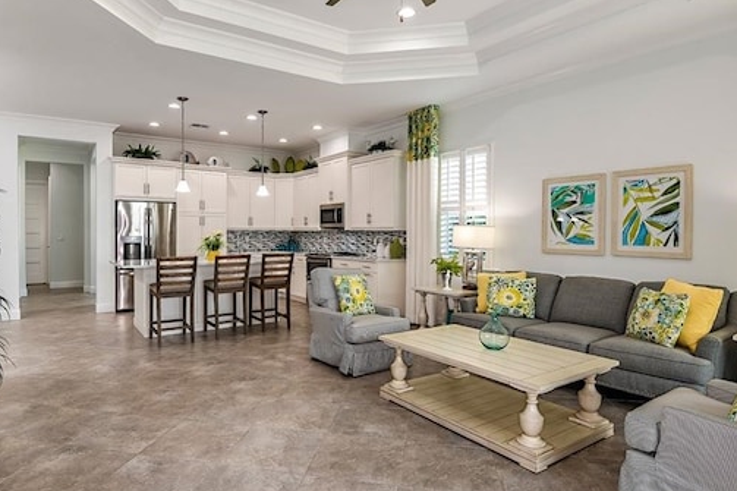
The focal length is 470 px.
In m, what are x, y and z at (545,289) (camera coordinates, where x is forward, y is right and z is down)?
(4.75, 1.73, 0.43)

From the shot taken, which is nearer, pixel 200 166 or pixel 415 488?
pixel 415 488

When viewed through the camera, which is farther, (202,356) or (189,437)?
(202,356)

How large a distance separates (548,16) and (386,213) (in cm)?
341

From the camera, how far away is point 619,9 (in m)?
3.70

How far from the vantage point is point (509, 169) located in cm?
548

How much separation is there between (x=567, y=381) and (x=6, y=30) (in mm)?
4821

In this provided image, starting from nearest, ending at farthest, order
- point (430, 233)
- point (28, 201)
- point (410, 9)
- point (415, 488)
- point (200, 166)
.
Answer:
1. point (415, 488)
2. point (410, 9)
3. point (430, 233)
4. point (200, 166)
5. point (28, 201)

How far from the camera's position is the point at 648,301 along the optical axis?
3833mm

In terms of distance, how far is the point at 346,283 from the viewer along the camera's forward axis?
182 inches

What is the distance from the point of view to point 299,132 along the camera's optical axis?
25.2ft

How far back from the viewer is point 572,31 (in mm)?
4051

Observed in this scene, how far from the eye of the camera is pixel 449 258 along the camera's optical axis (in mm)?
6077

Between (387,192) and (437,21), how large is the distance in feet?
9.09

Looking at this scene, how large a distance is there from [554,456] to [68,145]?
9.21m

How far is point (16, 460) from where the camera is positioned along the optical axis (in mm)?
2608

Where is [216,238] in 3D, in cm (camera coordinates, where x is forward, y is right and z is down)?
(606, -200, -10)

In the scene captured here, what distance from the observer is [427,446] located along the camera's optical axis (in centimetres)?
296

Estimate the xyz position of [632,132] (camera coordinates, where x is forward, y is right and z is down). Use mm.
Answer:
(4451, 2415, -1042)

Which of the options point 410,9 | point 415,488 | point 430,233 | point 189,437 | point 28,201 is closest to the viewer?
point 415,488

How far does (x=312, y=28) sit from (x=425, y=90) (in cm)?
161

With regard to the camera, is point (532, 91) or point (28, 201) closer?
point (532, 91)

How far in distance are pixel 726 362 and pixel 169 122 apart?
7054mm
